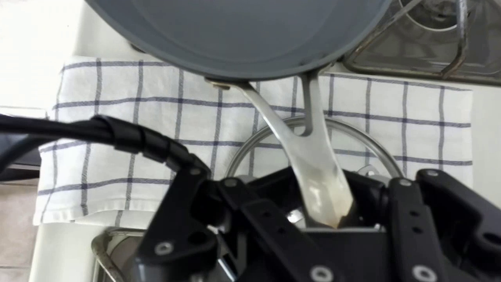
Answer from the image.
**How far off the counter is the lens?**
0.279m.

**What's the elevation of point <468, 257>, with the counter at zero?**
0.181m.

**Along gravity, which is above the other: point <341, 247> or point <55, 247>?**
Point <341, 247>.

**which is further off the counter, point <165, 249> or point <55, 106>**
Point <165, 249>.

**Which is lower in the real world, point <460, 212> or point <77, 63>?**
Point <77, 63>.

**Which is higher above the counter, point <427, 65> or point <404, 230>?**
Point <404, 230>.

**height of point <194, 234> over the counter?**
0.185m.

